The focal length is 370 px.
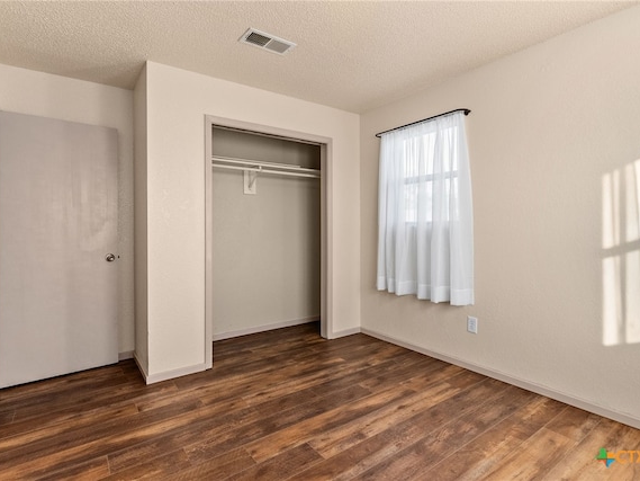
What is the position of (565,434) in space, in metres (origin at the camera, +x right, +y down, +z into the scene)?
(1.39, 1.10, 2.07)

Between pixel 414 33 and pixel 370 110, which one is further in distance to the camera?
pixel 370 110

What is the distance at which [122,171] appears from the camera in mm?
3429

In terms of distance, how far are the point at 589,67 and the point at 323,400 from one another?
2789 mm

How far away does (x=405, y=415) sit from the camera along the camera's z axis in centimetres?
233

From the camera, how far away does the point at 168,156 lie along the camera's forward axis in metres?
3.00

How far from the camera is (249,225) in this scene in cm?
427

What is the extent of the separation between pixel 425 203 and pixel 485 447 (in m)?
1.98

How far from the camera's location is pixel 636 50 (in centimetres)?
213

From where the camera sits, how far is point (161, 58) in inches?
112

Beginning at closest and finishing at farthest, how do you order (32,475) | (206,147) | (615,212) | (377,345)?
(32,475) → (615,212) → (206,147) → (377,345)

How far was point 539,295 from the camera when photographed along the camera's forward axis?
2.59 m

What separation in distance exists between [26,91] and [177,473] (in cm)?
312

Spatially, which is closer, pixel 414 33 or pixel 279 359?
pixel 414 33

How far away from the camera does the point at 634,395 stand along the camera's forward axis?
2.15 m

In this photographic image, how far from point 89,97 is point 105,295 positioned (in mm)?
1725

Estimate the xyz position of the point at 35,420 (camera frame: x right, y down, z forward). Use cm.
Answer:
(-174, 110, 233)

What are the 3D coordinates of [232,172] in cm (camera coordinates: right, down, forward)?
(-96, -74, 412)

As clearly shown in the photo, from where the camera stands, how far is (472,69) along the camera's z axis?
2.98 m

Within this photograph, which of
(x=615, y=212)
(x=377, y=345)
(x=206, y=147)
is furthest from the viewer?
(x=377, y=345)

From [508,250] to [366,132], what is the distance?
6.72ft

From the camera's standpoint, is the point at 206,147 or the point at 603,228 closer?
the point at 603,228

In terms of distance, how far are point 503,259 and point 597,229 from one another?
66 cm
